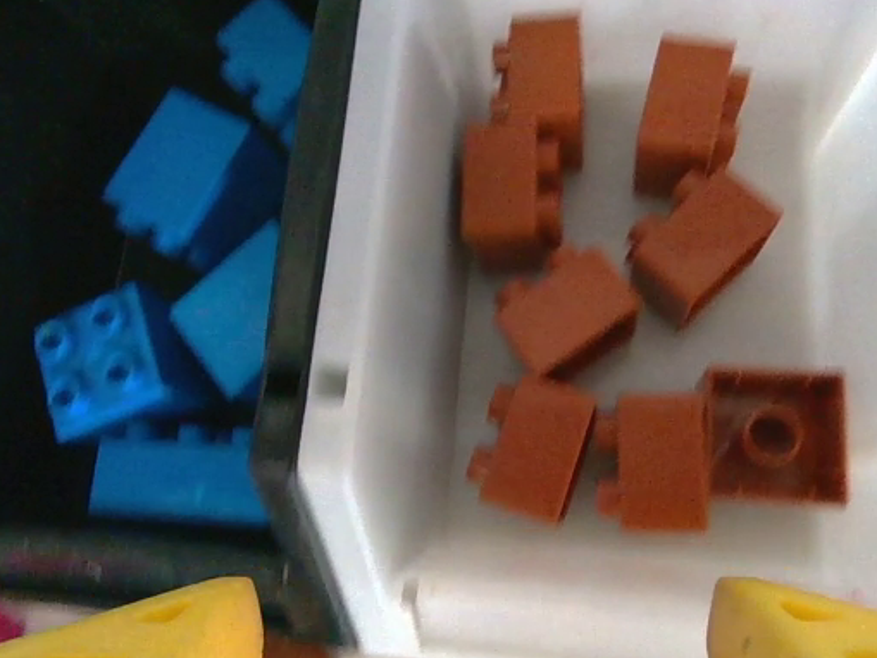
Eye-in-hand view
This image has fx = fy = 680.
Can you estimate how wide the orange lego located at (696, 86) actually is, in centimetres?

2.4 centimetres

How much is the width of the small orange-brown plastic brick located at (543, 417), in centimetres?

2.0 centimetres

length the small orange-brown plastic brick located at (543, 417) please
I need it in centimetres.

3.1 centimetres

How long is the orange lego located at (696, 86) physically, in centimetres?

3.5 centimetres

Report the depth value at the small orange-brown plastic brick located at (543, 417). I need it in centimetres.

16.0 centimetres

